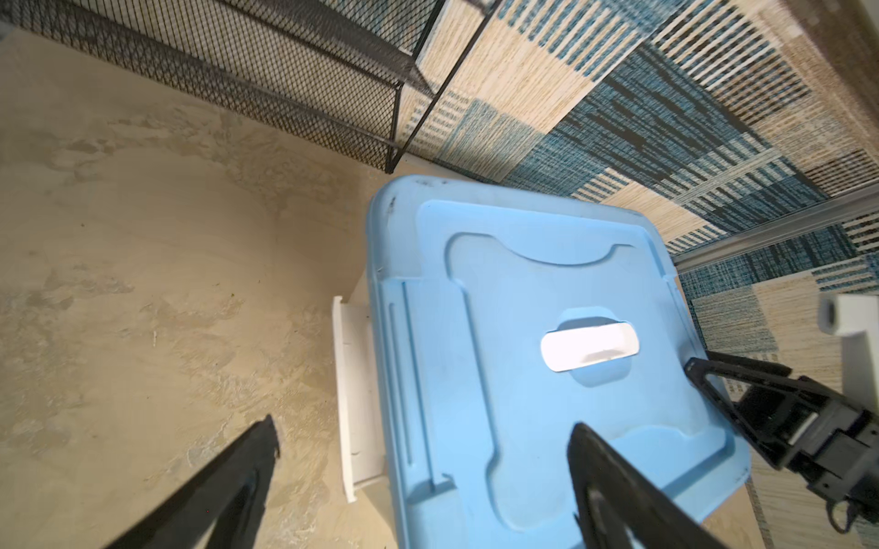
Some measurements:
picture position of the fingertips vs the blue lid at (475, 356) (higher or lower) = lower
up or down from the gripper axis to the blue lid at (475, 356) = down
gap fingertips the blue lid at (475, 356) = 9 centimeters
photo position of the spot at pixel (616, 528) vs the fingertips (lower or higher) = lower
